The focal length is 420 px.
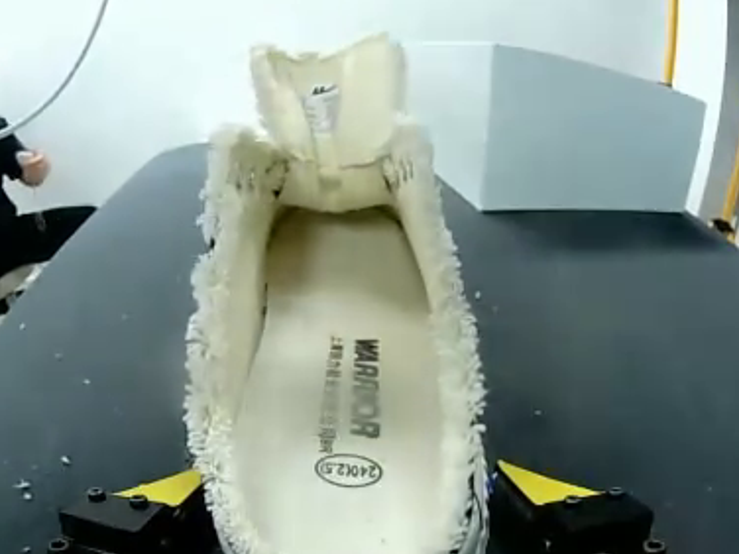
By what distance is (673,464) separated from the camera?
124 millimetres

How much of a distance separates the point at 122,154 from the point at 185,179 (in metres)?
1.062

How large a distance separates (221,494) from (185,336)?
0.136m

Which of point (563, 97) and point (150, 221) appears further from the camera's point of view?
point (150, 221)

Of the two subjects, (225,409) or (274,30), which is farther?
(274,30)

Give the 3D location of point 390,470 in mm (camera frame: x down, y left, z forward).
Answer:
(46, -5, 91)

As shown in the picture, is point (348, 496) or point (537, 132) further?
point (537, 132)

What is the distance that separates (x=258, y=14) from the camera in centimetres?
110.7

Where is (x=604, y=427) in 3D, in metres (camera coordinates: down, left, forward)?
(0.060, -0.099, 0.145)

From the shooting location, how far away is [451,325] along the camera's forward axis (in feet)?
0.340

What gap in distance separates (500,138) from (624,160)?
14.5cm

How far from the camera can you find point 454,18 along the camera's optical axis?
1170 mm

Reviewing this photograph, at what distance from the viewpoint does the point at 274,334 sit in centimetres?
12.4

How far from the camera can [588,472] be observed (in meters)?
0.127

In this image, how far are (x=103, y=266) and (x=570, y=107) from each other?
39.5 cm

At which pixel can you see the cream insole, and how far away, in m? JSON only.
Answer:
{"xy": [348, 391], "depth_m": 0.110}

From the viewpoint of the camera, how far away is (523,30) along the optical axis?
1183 millimetres

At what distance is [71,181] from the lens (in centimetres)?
122.2
